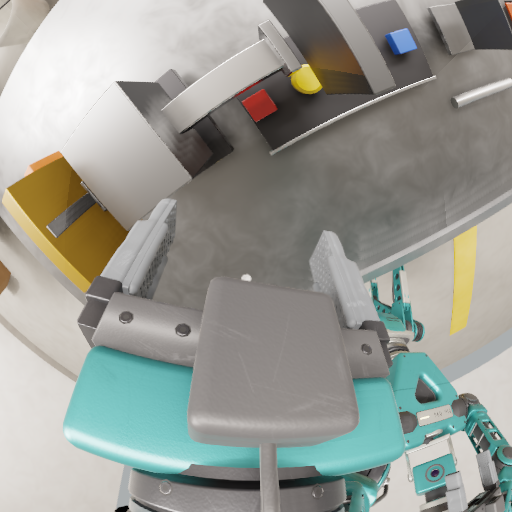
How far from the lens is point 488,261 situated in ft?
4.962

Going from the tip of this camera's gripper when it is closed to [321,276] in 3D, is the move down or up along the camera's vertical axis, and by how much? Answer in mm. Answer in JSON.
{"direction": "down", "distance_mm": 28}

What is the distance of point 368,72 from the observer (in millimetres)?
105

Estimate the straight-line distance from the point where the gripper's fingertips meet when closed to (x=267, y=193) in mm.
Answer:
241

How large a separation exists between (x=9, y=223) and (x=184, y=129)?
0.635 meters

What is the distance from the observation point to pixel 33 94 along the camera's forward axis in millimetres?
246

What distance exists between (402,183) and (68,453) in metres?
5.493

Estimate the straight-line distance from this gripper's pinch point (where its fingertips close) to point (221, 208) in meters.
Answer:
0.257

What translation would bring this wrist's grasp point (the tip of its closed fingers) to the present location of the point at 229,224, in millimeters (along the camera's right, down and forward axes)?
(-41, -39, 261)

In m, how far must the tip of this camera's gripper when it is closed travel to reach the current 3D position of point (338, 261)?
0.061

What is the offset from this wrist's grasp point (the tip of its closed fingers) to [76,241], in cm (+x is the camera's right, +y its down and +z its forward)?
(-18.1, 0.0, 4.8)

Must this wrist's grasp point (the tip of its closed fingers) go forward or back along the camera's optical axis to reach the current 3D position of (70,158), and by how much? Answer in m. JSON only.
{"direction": "forward", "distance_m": 0.027}

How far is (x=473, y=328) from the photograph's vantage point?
2144mm

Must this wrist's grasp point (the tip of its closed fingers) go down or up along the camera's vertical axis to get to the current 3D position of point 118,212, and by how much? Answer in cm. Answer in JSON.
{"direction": "up", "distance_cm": 3.0}

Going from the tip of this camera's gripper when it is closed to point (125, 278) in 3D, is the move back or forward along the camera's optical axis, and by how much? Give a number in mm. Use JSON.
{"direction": "back", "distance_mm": 71}

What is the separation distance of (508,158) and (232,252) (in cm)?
63.4

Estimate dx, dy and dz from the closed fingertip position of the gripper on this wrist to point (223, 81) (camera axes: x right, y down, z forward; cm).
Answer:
(-2.5, -14.8, 2.9)

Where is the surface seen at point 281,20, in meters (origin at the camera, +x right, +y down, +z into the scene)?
(0.025, -0.230, 0.158)

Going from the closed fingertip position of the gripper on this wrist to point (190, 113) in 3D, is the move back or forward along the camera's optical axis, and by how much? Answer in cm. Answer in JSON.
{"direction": "forward", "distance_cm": 4.8}

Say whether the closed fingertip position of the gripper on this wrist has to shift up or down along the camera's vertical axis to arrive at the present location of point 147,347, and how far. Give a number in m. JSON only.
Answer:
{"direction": "down", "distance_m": 0.040}
